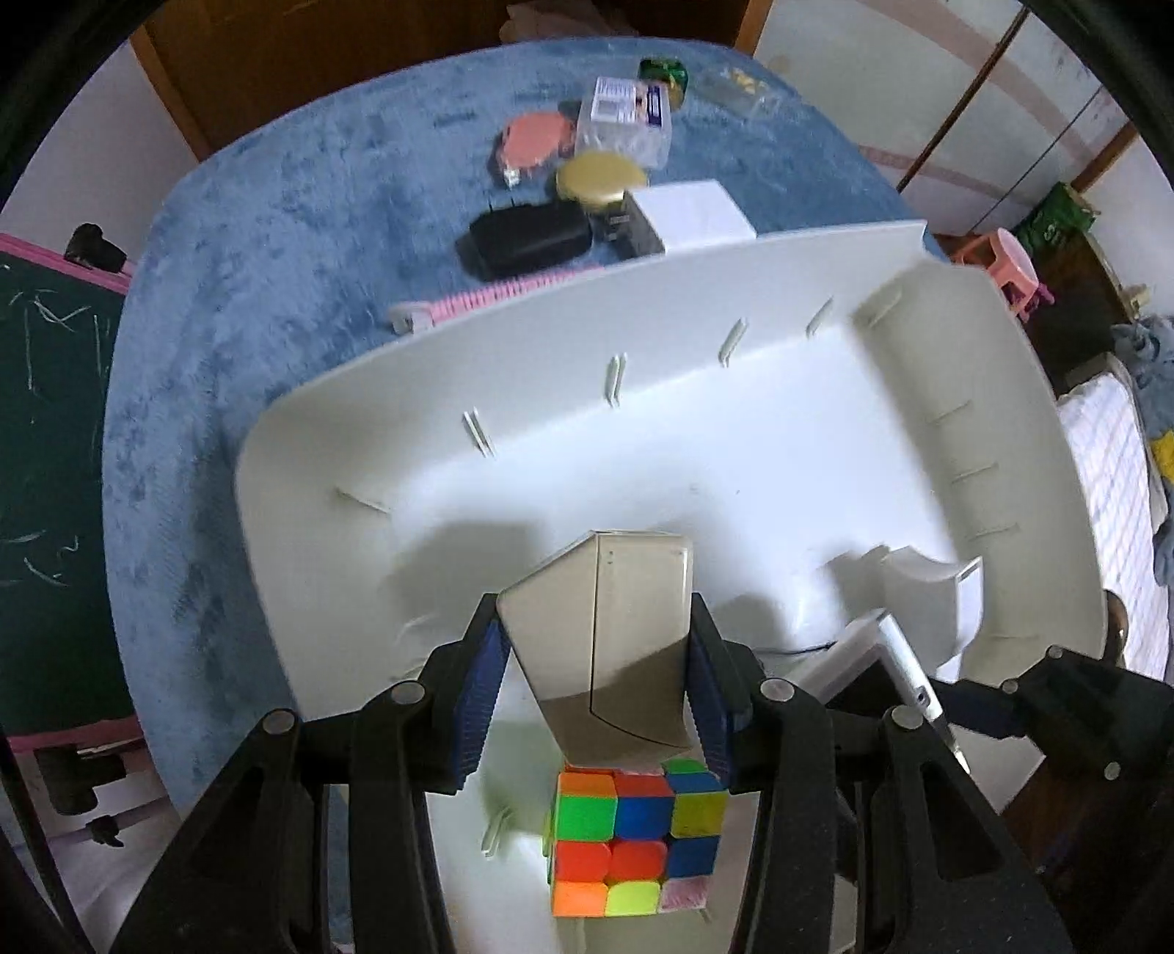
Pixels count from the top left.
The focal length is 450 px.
So how far away from us is the white box in this picture?
Roughly 19.0cm.
How wide does the beige plastic block measure?
Roughly 3.7cm.
Camera-to-white tray range?
Roughly 19.5cm.
Depth check: which is nearer the camera, the gold lid or the beige plastic block?
The beige plastic block.
Now determine: the blue mat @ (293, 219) or the colourful puzzle cube, which is farther from the camera?
The blue mat.
